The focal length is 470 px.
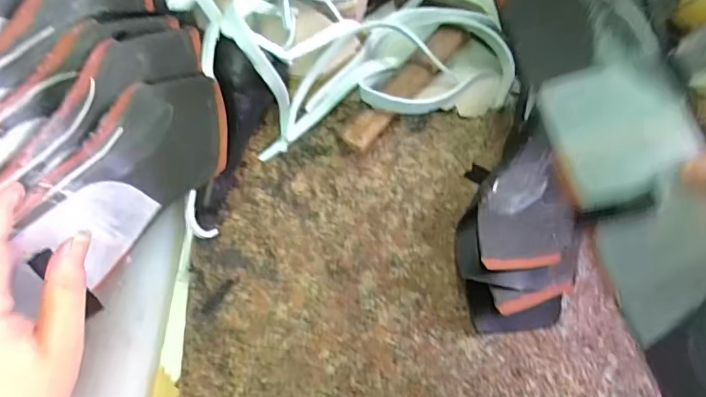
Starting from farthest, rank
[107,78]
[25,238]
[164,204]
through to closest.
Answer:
[164,204] > [107,78] > [25,238]

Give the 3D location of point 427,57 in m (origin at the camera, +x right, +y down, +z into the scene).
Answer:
(0.064, -0.121, 0.406)

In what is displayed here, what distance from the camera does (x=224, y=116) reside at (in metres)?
0.335

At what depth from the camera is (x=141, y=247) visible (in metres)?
0.355

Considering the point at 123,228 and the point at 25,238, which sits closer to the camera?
the point at 25,238

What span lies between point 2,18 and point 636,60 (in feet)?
1.250

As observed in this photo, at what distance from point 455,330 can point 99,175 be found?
0.270m

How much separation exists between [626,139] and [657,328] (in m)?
0.104

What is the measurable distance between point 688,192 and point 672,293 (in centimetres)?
6.0

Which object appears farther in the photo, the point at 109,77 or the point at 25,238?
the point at 109,77

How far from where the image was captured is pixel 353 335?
336mm

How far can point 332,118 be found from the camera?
399mm

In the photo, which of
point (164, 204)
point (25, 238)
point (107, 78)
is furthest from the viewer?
point (164, 204)

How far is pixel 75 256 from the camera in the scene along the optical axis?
246 mm

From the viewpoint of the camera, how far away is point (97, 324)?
333mm

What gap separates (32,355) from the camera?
218mm

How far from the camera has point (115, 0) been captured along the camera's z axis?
12.64 inches

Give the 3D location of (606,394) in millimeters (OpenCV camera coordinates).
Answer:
(170, 132, 319)

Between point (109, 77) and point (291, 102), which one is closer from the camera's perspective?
point (109, 77)

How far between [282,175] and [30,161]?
0.169 meters

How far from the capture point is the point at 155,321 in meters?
0.352

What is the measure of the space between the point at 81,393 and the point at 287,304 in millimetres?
148

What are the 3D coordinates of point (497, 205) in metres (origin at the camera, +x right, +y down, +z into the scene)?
(0.106, 0.005, 0.346)
